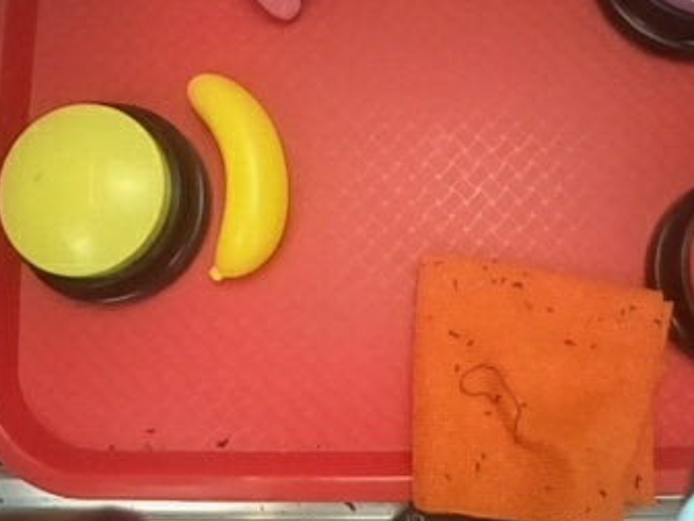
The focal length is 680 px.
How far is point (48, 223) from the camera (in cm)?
26.1
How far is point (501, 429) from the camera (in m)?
0.265
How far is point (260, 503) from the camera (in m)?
0.295
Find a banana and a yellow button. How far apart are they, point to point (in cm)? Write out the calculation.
Banana: pixel (246, 178), depth: about 27.7 cm
Yellow button: pixel (97, 200), depth: about 26.2 cm
Gap in the image plane: about 5.6 cm
Depth gap = 27.7 - 26.2 = 1.5 cm
Straight-line distance = sqrt(gap in the image plane^2 + depth gap^2) = sqrt(5.6^2 + 1.5^2) = 5.8 cm
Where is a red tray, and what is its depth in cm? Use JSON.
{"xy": [427, 89], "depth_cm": 30.6}
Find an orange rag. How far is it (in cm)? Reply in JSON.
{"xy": [532, 398], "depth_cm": 26.7}
